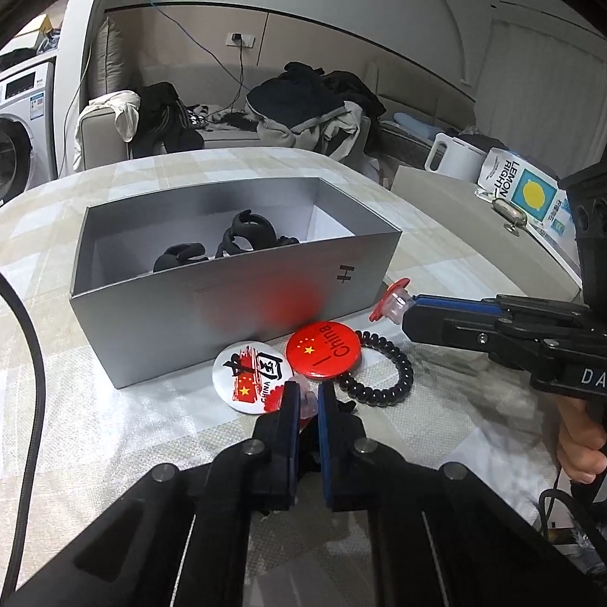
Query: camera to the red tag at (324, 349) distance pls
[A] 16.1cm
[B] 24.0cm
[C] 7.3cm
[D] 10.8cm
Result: A
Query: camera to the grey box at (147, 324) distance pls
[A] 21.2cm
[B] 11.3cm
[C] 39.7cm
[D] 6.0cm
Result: B
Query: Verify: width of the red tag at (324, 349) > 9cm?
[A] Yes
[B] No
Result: B
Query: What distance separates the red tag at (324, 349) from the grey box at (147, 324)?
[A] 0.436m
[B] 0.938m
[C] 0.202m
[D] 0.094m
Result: D
